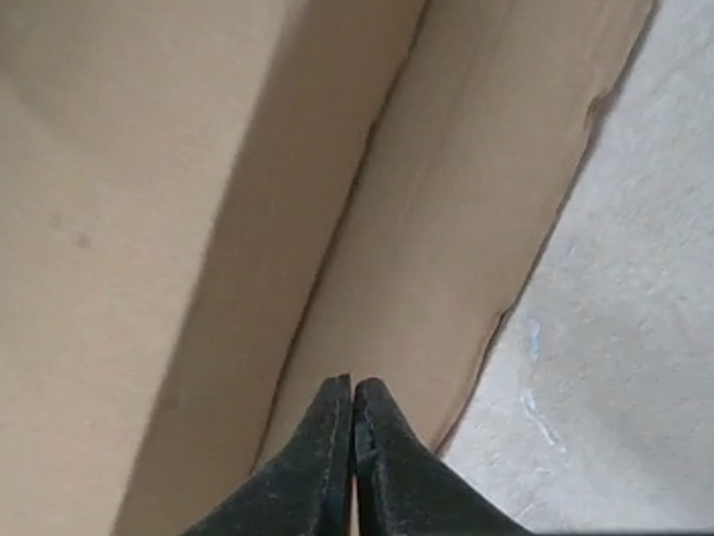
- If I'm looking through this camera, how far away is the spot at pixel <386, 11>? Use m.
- 0.167 m
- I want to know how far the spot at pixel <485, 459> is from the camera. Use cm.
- 19.0 cm
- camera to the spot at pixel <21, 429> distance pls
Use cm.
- 17.9 cm
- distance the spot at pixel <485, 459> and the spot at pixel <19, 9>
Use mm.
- 144 mm
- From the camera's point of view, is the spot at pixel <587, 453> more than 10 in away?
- no
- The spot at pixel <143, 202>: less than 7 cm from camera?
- no
